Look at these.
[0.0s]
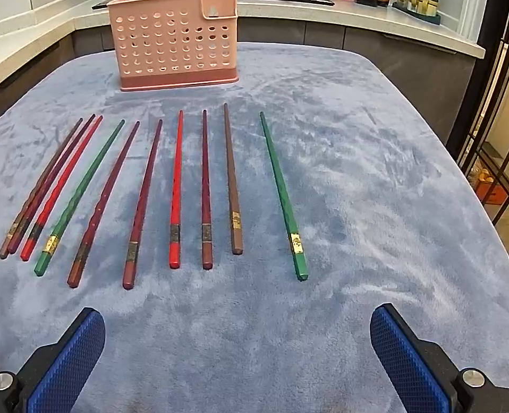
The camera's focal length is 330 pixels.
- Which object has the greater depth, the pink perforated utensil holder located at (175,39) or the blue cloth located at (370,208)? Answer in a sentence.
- It would be the pink perforated utensil holder.
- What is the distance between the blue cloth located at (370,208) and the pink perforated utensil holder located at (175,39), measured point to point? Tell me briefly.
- Around 354 millimetres, point to point.
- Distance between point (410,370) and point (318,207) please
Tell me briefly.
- About 208 millimetres.
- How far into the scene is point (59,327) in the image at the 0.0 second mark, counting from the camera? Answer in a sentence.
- The camera is 189 millimetres from point (59,327) in the image at the 0.0 second mark.
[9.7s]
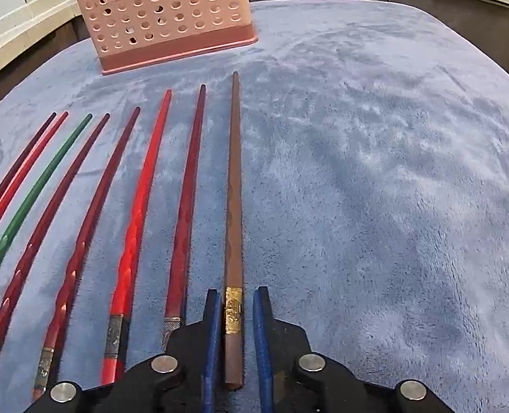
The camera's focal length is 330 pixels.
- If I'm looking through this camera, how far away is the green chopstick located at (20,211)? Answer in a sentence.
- The depth is 183 millimetres.
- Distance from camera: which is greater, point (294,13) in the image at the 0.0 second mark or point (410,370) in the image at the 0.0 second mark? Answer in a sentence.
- It's point (294,13) in the image at the 0.0 second mark.
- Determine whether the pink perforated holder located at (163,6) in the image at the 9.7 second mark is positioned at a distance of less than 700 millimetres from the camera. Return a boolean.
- True
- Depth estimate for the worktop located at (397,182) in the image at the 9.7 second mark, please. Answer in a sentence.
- The worktop located at (397,182) in the image at the 9.7 second mark sits about 159 millimetres away.
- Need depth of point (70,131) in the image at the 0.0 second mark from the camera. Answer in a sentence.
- Point (70,131) in the image at the 0.0 second mark sits about 375 millimetres away.
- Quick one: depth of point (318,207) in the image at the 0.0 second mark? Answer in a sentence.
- I'd estimate 283 millimetres.
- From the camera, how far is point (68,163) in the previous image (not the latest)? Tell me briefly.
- 325 millimetres.
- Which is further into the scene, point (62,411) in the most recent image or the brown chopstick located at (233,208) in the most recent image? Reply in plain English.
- The brown chopstick located at (233,208) in the most recent image, by depth.
